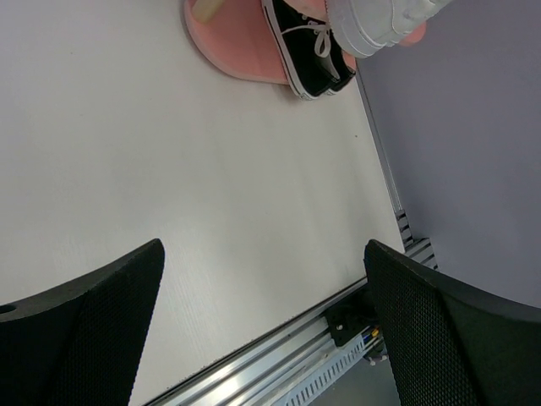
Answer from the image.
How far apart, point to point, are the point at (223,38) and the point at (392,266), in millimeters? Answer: 514 millimeters
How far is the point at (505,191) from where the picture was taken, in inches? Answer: 27.4 inches
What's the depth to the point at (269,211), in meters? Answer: 0.554 meters
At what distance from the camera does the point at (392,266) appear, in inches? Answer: 4.5 inches
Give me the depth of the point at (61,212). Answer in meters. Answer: 0.375 meters
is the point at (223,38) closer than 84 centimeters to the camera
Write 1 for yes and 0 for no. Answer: 1
